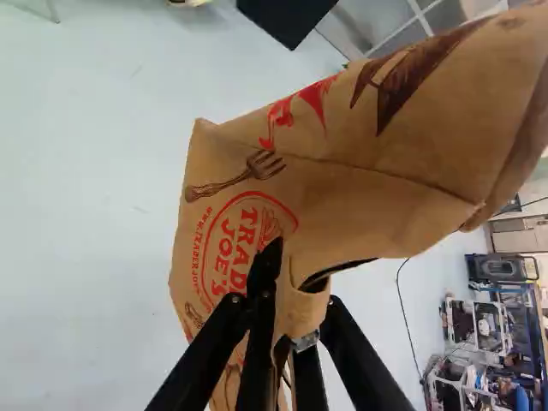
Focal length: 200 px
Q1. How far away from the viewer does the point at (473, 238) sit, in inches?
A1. The range from the camera to the point at (473, 238) is 188.2 inches.

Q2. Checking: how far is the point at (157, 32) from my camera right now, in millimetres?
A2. The point at (157, 32) sits 897 millimetres from the camera.

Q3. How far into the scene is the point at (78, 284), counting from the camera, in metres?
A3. Measured from the camera, the point at (78, 284) is 0.617 metres away.

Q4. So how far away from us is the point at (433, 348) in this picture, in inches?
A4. The point at (433, 348) sits 89.5 inches from the camera.

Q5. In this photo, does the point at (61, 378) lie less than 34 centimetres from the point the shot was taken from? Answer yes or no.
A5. no

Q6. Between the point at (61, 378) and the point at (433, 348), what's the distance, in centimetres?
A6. In the real scene, the point at (61, 378) and the point at (433, 348) are separated by 310.8 centimetres, point to point.

